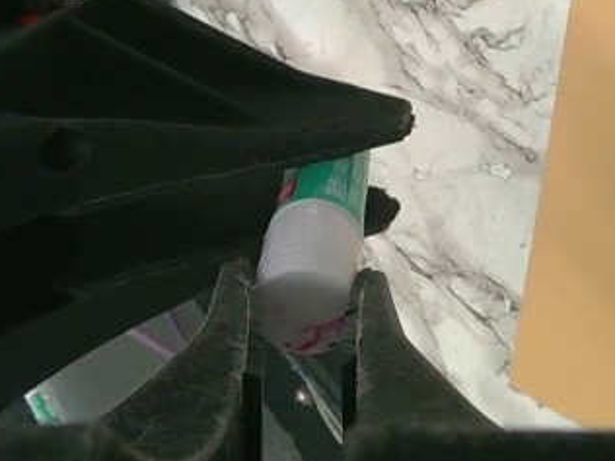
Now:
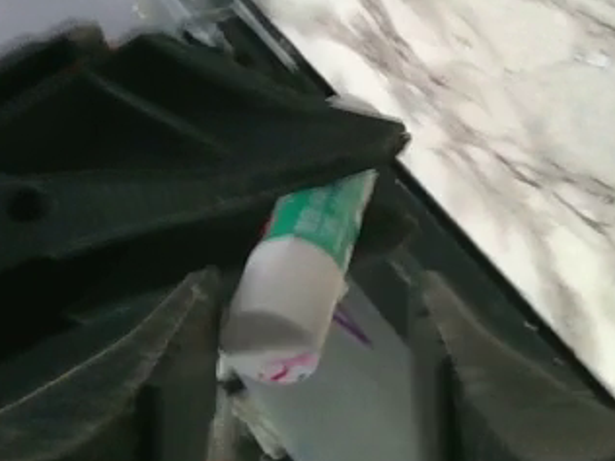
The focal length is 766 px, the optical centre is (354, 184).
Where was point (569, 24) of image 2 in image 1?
[478, 137]
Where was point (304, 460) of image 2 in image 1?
out of view
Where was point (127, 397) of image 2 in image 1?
on the gripper
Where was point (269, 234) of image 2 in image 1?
moved
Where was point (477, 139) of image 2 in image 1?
hidden
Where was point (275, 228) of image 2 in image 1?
moved
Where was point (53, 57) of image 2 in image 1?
moved
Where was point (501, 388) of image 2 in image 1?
on the gripper
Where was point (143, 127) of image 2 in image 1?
moved
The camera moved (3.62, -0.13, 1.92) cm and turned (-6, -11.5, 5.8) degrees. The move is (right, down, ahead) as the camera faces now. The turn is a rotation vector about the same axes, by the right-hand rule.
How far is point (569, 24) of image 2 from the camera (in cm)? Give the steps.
In image 1: (478, 137)
Lens distortion: small
Without the rotation = (478, 137) rotated by (6, 11.5, -5.8) degrees = (636, 29)
Parallax in x = 636 - 569 = 67 px
Pixels from centre = 636 - 354 = 282 px
Depth = (focal length × move right - pixels from centre × move ahead) / parallax = (766 × 3.62 - 282 × 1.92) / 67 = (2772.92 - 541.44) / 67 = 2231.48 / 67 = 33.3 cm
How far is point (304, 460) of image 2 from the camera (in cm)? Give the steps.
In image 1: out of view, so can't triangulate
Estimated depth ≈ 82.1 cm
